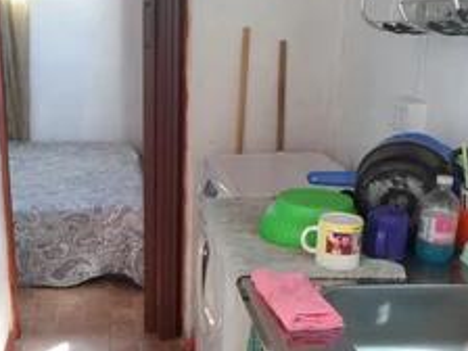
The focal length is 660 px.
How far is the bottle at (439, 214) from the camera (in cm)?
126.4
